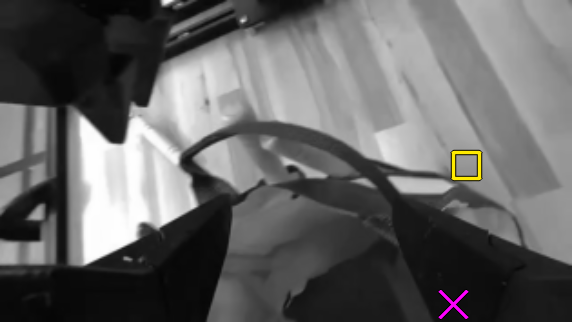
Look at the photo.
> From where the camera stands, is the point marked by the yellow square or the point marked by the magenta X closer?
point marked by the magenta X
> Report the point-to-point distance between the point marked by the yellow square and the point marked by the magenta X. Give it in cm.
24
